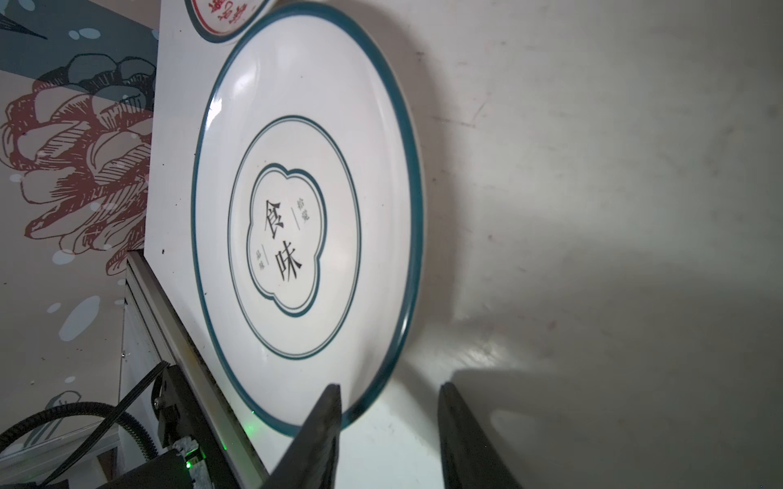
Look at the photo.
the plate seen at <308, 208> L/R of the jaws: Left
the plate seen at <308, 208> camera distance: 13.2 centimetres
Up or down in image to aim the gripper at the plate seen at <308, 208>: Up
